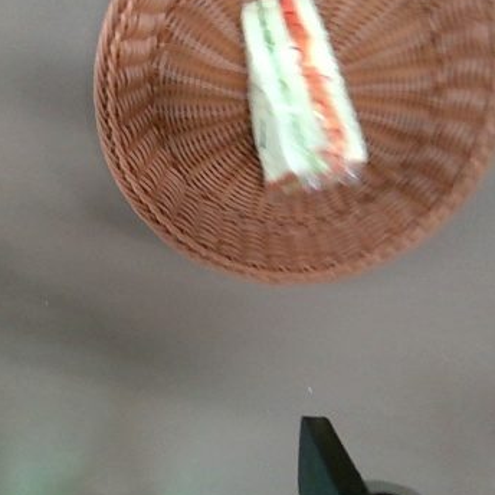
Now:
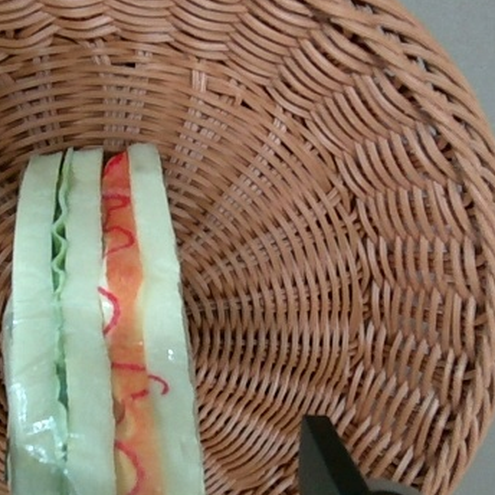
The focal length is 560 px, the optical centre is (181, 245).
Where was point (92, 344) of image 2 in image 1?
[293, 68]
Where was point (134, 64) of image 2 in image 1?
out of view
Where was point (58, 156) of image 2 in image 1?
[255, 1]
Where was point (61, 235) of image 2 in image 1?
[267, 32]
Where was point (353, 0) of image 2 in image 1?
out of view
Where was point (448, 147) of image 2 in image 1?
out of view
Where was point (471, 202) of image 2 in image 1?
out of view
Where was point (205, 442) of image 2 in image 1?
hidden
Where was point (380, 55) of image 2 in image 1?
out of view
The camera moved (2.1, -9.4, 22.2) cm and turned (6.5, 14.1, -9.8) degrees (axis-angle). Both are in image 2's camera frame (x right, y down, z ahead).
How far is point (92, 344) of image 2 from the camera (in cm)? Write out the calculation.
In image 1: (293, 68)
Lens distortion: small
With the camera's turn undone = (293, 68) rotated by (-6.5, -14.1, 9.8) degrees = (175, 148)
Disparity in y = 148 - 344 = -196 px
Pixels from centre = 148 - 245 = -97 px
Depth = (focal length × move down - pixels from centre × move ahead) / disparity = (560 × (-9.4) - (-97) × 22.2) / (-196) = (-5264 - (-2153.4)) / (-196) = -3110.6 / (-196) = 15.9 cm
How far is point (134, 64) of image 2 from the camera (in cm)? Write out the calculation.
In image 1: out of view, so can't triangulate
Depth ≈ 20.2 cm
